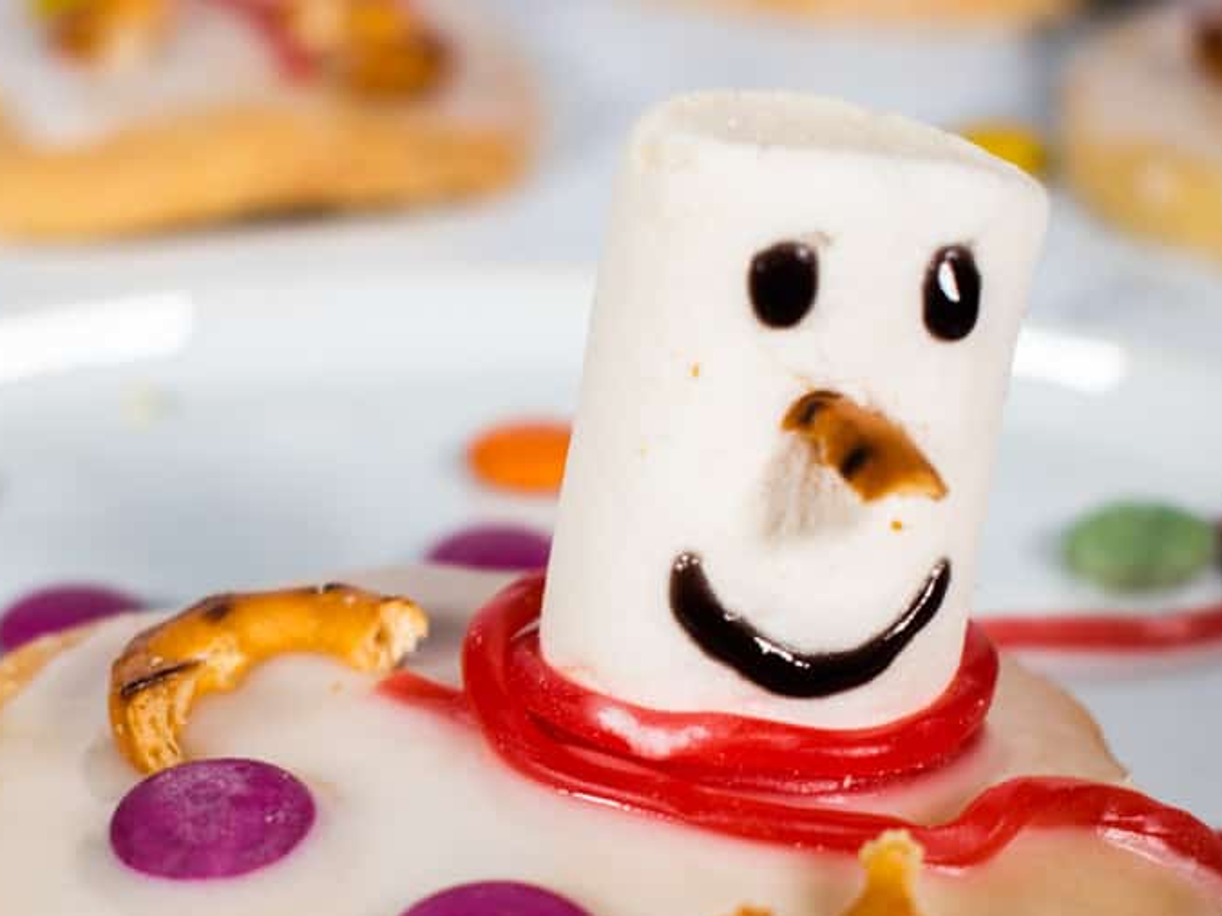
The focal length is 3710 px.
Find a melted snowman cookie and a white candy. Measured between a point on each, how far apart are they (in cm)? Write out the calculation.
Melted snowman cookie: pixel (571, 875), depth ≈ 20.3 cm
White candy: pixel (743, 388), depth ≈ 19.8 cm
Difference across the image ≈ 2.8 cm
Depth difference = 20.3 - 19.8 = 0.5 cm
Total distance = √(difference across the image² + depth difference²) = √(2.8² + 0.5²) = 2.8 cm
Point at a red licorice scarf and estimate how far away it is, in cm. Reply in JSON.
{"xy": [830, 766], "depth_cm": 20.8}
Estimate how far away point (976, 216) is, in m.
0.196
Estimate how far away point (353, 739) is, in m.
0.215
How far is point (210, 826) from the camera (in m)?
0.205
